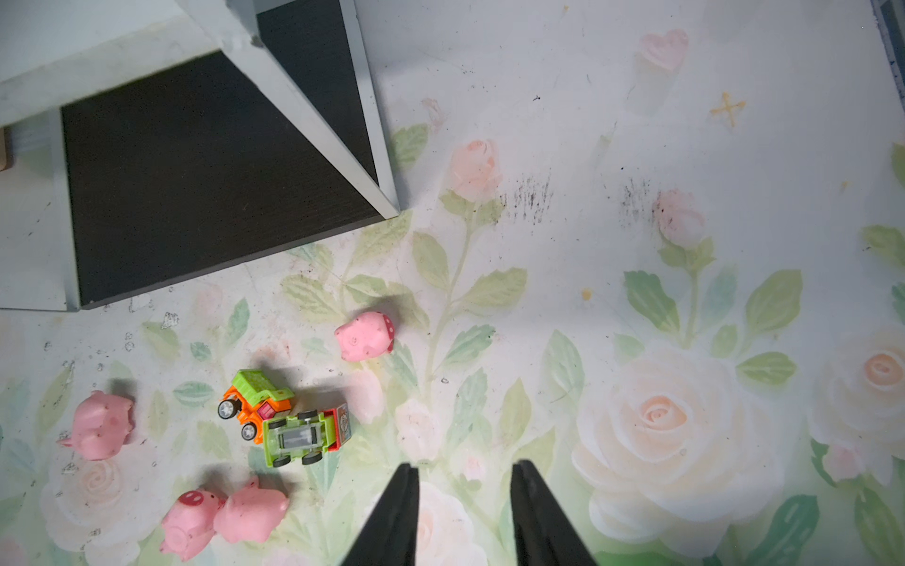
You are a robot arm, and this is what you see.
If the column index for the pig at (102,425) were accidentally copied from the toy truck at (252,402), would it be too small or too large, with columns numbered left to right? Format: JSON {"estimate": "too large"}
If this photo were rotated 180 degrees, which side of the pig at (102,425) would the toy truck at (252,402) be on: right or left? Format: JSON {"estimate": "left"}
